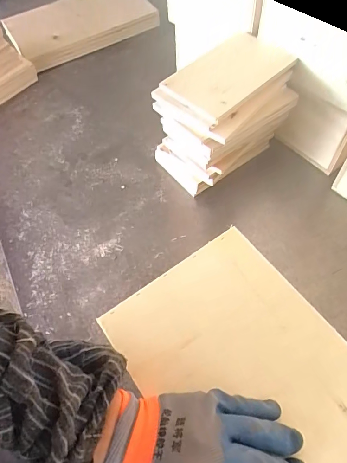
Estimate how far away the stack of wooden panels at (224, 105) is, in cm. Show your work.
Endpoints: (154, 158), (297, 59)
Real span ≈ 29.5 cm
Span in pixels = √((297 − 154)² + (158 − 59)²) = 174 px
Focal length ≈ 360 px
Distance = focal length × real span ÷ span in pixels = 360 × 29.5 ÷ 174 = 61.0 cm
